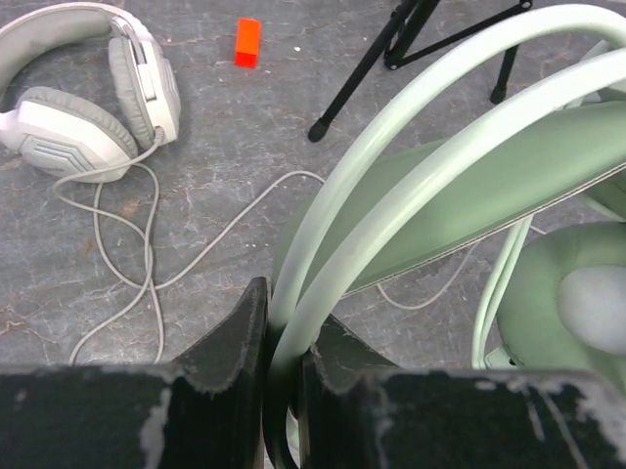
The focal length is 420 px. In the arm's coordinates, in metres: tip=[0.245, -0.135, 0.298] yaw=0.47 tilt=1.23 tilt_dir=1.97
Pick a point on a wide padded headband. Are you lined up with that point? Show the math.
Wide padded headband: pixel (46, 29)
Where the gripper would land if lowered vertically: (281, 288)
Error right in the image ≈ -0.205 m
Error up in the image ≈ 0.319 m
Image right, in the arm's axes = (cos(yaw), sin(yaw)) = (cos(0.47), sin(0.47)) = (0.892, 0.453)
Image up, in the arm's axes = (-sin(yaw), cos(yaw)) = (-0.453, 0.892)
Move = error right · image right + error up · image up = -0.205 · (0.892, 0.453) + 0.319 · (-0.453, 0.892) = (-0.327, 0.192) m
New position = tip + move = (0.245, -0.135) + (-0.327, 0.192) = (-0.082, 0.057) m
Length of the move = √((-0.327)² + 0.192²) = 0.379 m
Lined up (within 0.02 m)? 0.379 ≥ 0.02, so no
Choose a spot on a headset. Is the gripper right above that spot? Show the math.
Headset: pixel (60, 131)
Where the gripper would land if lowered vertically: (281, 288)
Error right in the image ≈ -0.151 m
Error up in the image ≈ 0.168 m
Image right, in the arm's axes = (cos(yaw), sin(yaw)) = (cos(0.47), sin(0.47)) = (0.892, 0.453)
Image up, in the arm's axes = (-sin(yaw), cos(yaw)) = (-0.453, 0.892)
Move = error right · image right + error up · image up = -0.151 · (0.892, 0.453) + 0.168 · (-0.453, 0.892) = (-0.211, 0.081) m
New position = tip + move = (0.245, -0.135) + (-0.211, 0.081) = (0.034, -0.054) m
Length of the move = √((-0.211)² + 0.081²) = 0.226 m
Lined up (within 0.02 m)? 0.226 ≥ 0.02, so no
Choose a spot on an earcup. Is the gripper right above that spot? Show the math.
Earcup: pixel (43, 95)
Where the gripper would land if lowered vertically: (281, 288)
Error right in the image ≈ -0.170 m
Error up in the image ≈ 0.200 m
Image right, in the arm's axes = (cos(yaw), sin(yaw)) = (cos(0.47), sin(0.47)) = (0.892, 0.453)
Image up, in the arm's axes = (-sin(yaw), cos(yaw)) = (-0.453, 0.892)
Move = error right · image right + error up · image up = -0.170 · (0.892, 0.453) + 0.200 · (-0.453, 0.892) = (-0.242, 0.101) m
New position = tip + move = (0.245, -0.135) + (-0.242, 0.101) = (0.003, -0.034) m
Length of the move = √((-0.242)² + 0.101²) = 0.262 m
Lined up (within 0.02 m)? 0.262 ≥ 0.02, so no
